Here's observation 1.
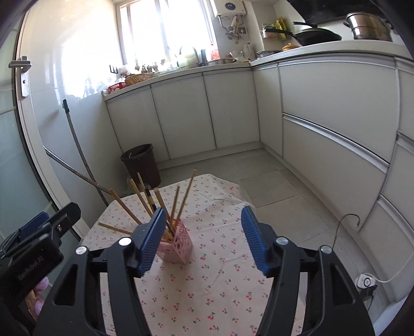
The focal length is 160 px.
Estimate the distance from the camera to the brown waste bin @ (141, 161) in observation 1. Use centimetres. about 102 cm
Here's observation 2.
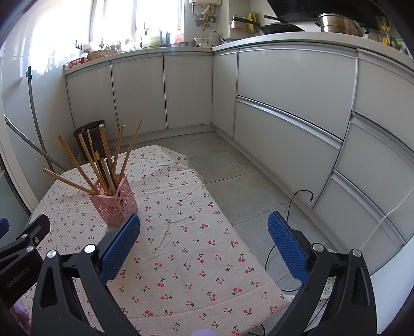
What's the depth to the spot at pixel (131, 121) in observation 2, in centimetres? about 114 cm
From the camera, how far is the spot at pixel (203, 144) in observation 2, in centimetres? about 125 cm
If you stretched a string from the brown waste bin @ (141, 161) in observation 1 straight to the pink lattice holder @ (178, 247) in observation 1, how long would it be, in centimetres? about 83 cm
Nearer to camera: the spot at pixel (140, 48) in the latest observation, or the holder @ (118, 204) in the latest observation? the holder @ (118, 204) in the latest observation
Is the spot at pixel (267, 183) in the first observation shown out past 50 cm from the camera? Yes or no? yes
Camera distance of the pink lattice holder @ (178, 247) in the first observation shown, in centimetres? about 32 cm
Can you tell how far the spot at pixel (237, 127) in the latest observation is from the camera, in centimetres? about 101 cm
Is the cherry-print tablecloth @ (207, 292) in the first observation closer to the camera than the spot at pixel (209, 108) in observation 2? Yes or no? yes
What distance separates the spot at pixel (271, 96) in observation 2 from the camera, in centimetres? about 65 cm
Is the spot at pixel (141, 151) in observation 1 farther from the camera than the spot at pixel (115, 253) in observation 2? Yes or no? yes
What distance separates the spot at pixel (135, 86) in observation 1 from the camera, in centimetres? about 101 cm
